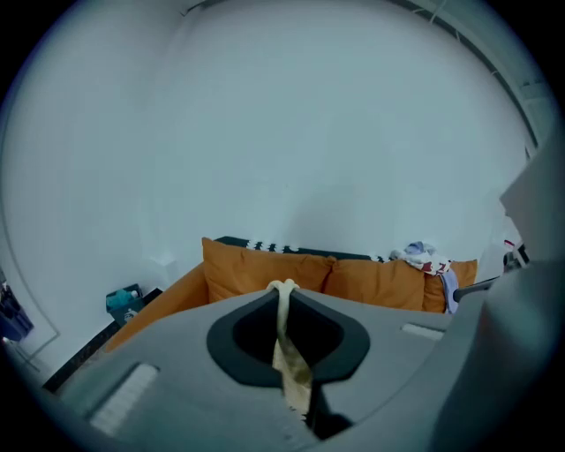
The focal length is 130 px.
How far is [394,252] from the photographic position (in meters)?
0.54

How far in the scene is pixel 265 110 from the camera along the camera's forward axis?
0.49 meters

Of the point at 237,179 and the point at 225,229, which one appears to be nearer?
the point at 237,179

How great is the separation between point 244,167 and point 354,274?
2.063 ft

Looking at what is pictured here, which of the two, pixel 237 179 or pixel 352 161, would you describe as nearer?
pixel 352 161

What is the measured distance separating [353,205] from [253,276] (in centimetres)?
50.4

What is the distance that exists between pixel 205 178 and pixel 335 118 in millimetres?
684

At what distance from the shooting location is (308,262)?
450 millimetres

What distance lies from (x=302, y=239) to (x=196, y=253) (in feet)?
2.20

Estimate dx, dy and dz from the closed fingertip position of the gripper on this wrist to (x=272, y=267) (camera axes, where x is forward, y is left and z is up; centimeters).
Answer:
(34.9, 3.0, -10.8)

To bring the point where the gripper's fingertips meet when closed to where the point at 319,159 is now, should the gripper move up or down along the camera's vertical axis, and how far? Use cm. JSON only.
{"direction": "up", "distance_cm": 31.7}

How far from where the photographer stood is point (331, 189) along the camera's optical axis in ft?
1.76

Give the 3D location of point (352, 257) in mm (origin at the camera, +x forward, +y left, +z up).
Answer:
(572, -353, -168)

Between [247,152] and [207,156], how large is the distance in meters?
0.23

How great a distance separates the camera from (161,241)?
2.652 ft

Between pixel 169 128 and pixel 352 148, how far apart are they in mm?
1038

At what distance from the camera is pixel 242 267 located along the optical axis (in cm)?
46.6

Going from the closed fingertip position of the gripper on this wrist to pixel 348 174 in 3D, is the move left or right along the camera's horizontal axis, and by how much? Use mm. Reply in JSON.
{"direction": "right", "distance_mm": 286}

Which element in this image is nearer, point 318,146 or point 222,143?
point 318,146

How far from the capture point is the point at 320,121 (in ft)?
1.53

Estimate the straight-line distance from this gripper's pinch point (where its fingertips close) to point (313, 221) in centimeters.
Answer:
50.3

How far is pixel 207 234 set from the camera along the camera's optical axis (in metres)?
0.71

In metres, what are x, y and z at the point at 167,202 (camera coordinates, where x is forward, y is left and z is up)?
(0.709, 0.723, 0.127)

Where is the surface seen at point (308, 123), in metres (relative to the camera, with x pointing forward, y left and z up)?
(0.477, -0.127, 0.419)

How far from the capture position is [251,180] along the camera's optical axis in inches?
23.22
